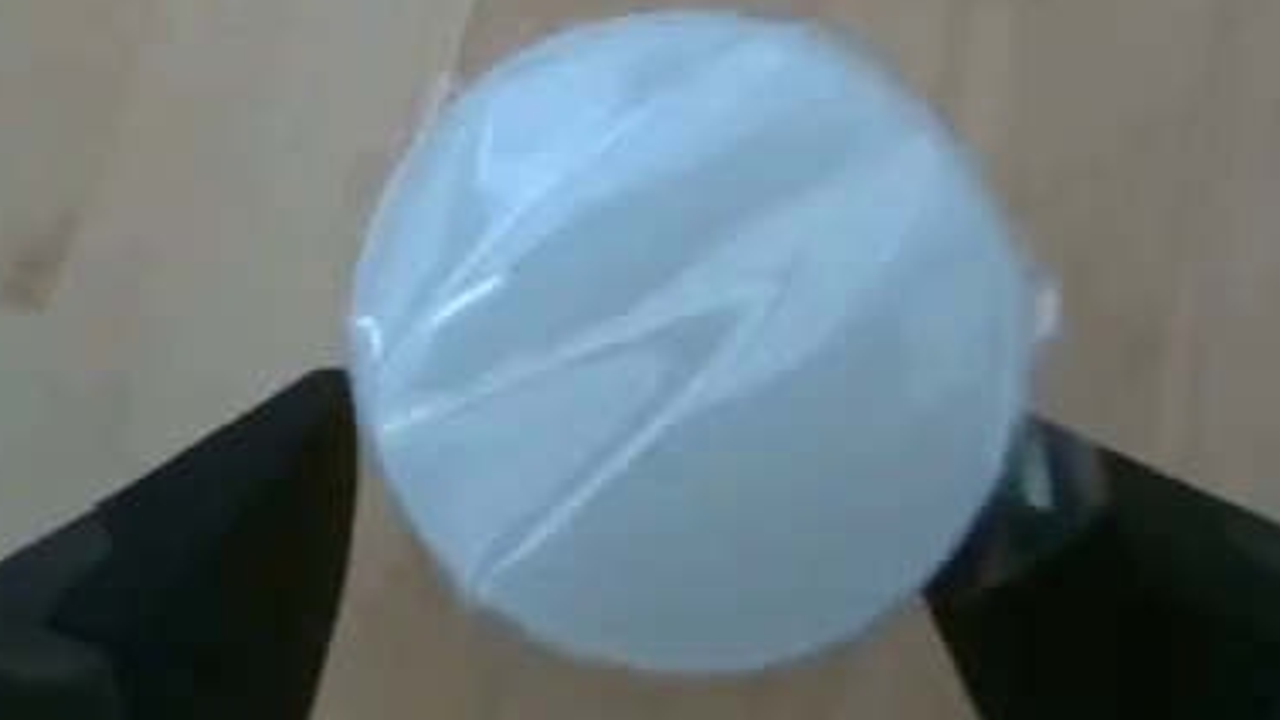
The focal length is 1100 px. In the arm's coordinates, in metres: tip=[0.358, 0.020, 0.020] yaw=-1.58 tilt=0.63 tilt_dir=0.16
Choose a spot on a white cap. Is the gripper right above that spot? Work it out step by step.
White cap: pixel (690, 337)
Where the gripper would land: (629, 422)
Gap right in the image ≈ 0.006 m
Gap up in the image ≈ 0.001 m
Image right, in the arm's axes = (cos(yaw), sin(yaw)) = (cos(-1.58), sin(-1.58)) = (-0.009, -1.000)
Image up, in the arm's axes = (-sin(yaw), cos(yaw)) = (1.000, -0.009)
Move = gap right * image right + gap up * image up = 0.006 * (-0.009, -1.000) + 0.001 * (1.000, -0.009) = (0.001, -0.006) m
Goal = tip + move = (0.358, 0.020) + (0.001, -0.006) = (0.359, 0.014) m
Distance to move = sqrt(0.001^2 + (-0.006)^2) = 0.006 m
Lined up (within 0.02 m)? 0.006 < 0.02, so yes
